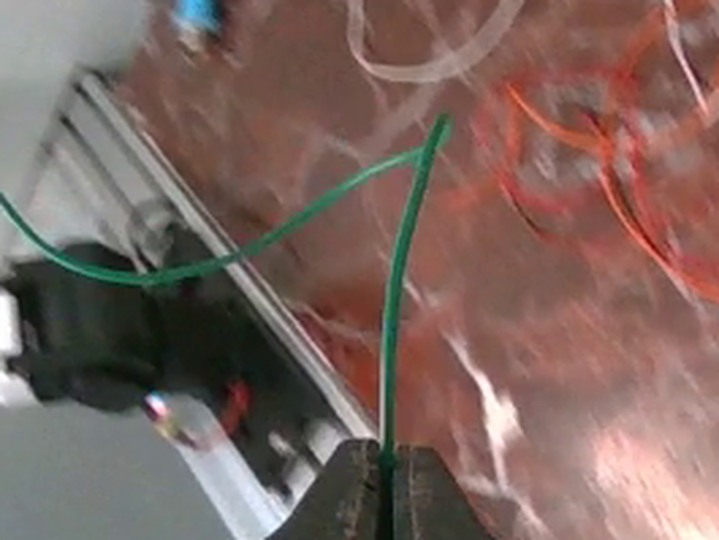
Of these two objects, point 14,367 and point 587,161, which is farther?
point 14,367

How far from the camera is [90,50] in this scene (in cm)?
87.4

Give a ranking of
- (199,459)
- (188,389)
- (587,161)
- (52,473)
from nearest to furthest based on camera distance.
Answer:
(587,161)
(188,389)
(199,459)
(52,473)

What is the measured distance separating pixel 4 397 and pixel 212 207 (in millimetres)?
214

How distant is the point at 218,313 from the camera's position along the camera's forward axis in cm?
67.4

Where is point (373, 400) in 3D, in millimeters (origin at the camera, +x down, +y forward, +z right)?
(73, 595, 8)

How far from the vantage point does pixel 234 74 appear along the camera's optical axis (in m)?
0.723

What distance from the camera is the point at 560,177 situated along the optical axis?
0.518 meters

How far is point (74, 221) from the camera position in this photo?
861 mm

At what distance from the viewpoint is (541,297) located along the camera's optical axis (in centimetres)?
51.7

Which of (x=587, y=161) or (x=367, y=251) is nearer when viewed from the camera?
(x=587, y=161)

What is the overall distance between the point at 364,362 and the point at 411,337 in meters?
0.040

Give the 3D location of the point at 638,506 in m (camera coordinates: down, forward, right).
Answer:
(0.105, 0.464, 0.124)

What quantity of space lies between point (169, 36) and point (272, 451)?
326mm

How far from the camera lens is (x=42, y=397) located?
1.856 ft

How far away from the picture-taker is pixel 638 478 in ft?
1.529

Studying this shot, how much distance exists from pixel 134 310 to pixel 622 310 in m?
0.277

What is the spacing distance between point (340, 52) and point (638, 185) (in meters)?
0.233

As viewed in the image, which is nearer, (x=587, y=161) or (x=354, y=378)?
(x=587, y=161)

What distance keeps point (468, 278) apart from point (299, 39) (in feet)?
0.706

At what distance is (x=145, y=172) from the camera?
2.596 feet

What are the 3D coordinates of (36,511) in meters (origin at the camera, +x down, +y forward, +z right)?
(0.196, 0.861, -0.262)

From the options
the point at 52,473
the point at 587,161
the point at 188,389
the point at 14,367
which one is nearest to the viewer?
the point at 587,161
